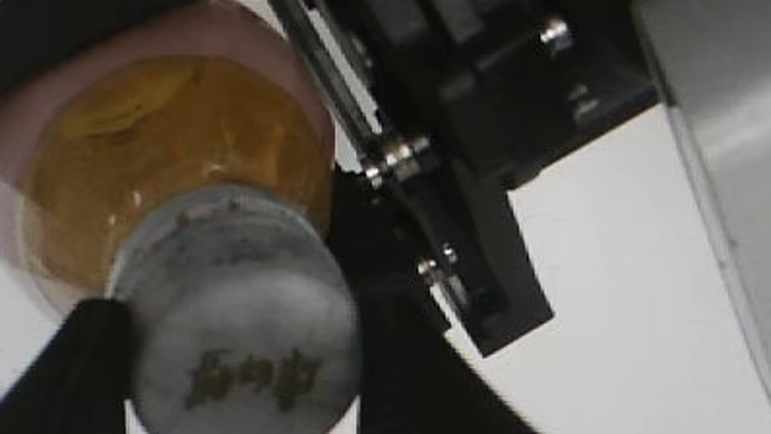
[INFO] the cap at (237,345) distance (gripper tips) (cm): 1.4
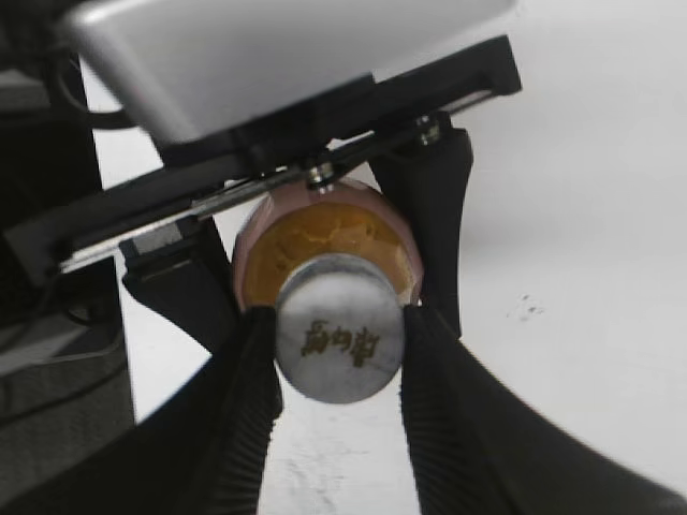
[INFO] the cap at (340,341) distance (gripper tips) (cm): 1.3
